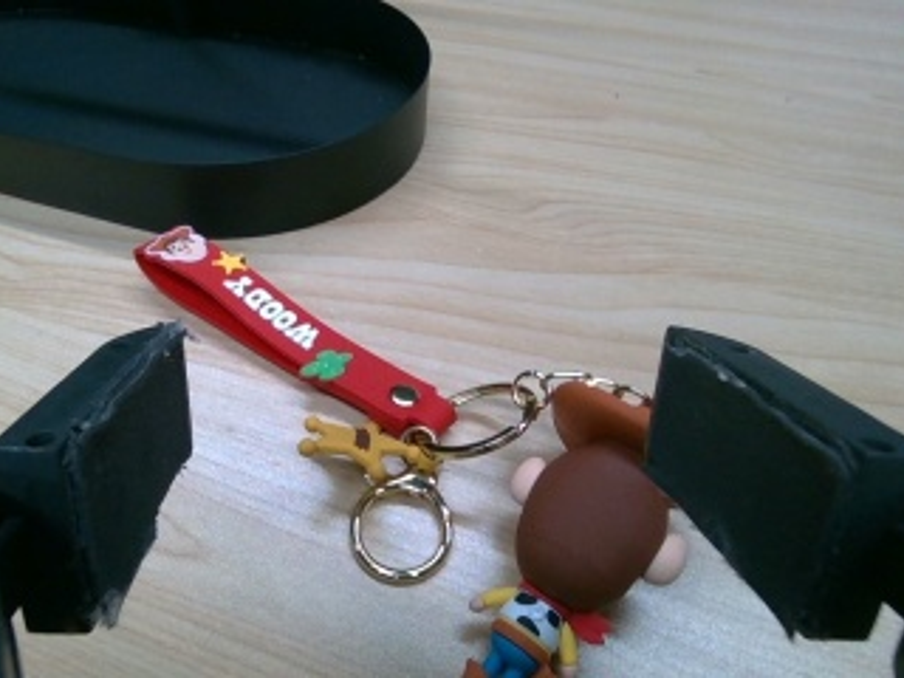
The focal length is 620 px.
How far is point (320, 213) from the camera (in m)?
0.214
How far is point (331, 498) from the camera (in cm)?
14.7
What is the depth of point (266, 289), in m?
0.181
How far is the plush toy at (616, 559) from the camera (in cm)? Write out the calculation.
Physical span ≈ 3.1 cm
Endpoints: (517, 526), (673, 578)
Apparent span = √((673 − 517)² + (578 − 526)²) = 164 px
Distance from the camera = focal length × physical span / apparent span = 620 × 3.1 / 164 = 11.7 cm
